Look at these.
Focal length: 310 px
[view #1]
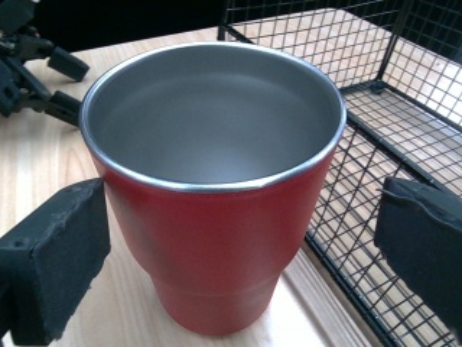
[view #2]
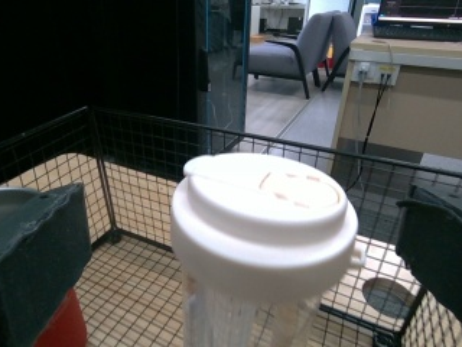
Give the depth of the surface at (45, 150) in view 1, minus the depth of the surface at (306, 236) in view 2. 0.161m.
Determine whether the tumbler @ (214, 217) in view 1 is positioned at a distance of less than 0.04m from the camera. No.
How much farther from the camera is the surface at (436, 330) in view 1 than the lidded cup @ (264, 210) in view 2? 0.056m.
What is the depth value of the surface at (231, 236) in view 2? Roughly 0.118m.
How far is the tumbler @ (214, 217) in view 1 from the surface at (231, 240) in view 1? Roughly 0.011m.
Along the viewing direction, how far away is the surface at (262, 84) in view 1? Roughly 0.143m.
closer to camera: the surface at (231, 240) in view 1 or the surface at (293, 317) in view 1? The surface at (231, 240) in view 1.
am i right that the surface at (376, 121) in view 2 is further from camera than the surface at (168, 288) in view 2 Yes.
